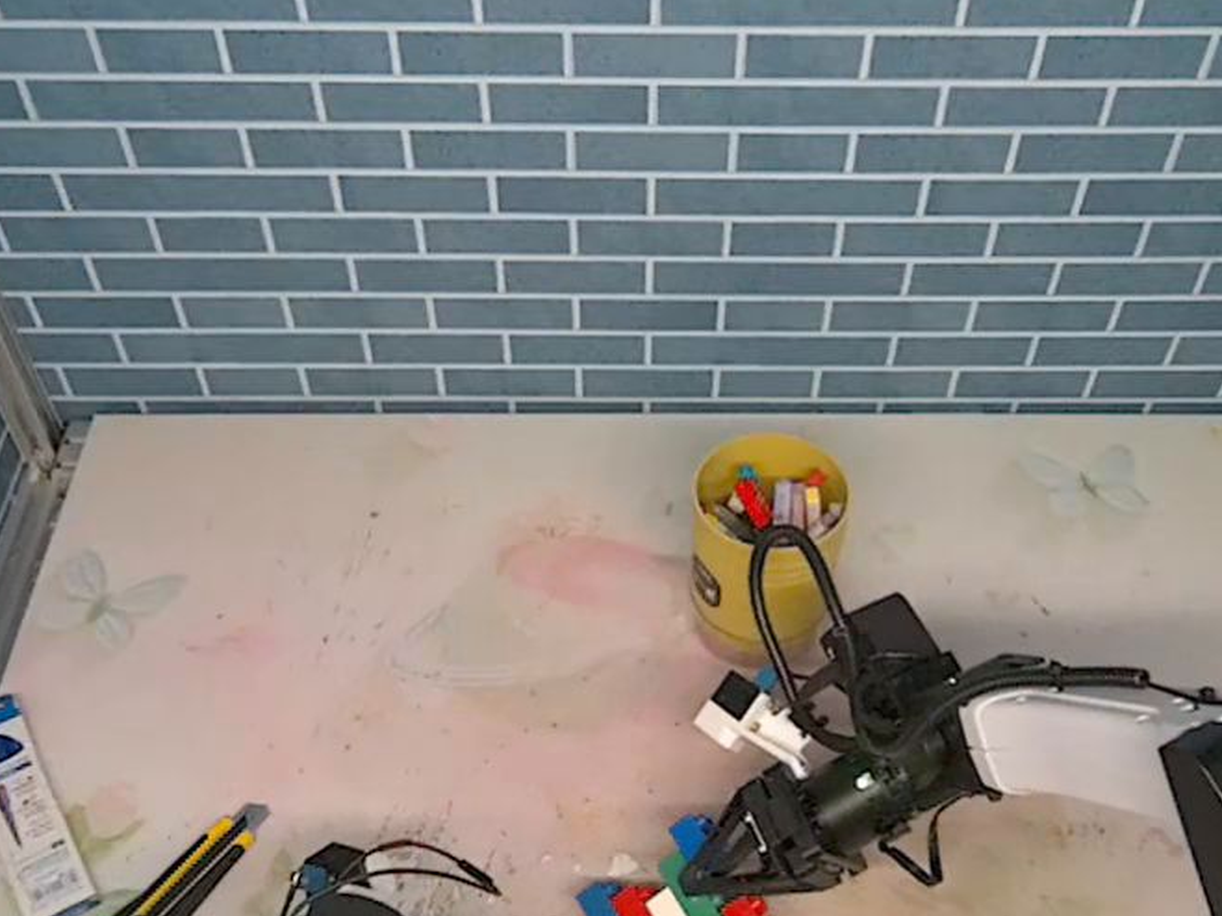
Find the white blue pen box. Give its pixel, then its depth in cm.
(34, 839), 95.9 cm
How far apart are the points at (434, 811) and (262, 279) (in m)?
0.473
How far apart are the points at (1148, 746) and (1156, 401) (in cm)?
74.0
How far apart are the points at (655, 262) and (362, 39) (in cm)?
29.1
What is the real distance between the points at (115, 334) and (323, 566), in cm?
28.8
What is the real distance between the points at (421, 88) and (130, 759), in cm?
54.0
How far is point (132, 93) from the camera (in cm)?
101.7
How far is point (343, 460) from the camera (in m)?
1.221
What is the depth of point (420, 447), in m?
1.223
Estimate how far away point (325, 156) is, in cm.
105.3
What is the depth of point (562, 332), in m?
1.189
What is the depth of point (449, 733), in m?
1.034
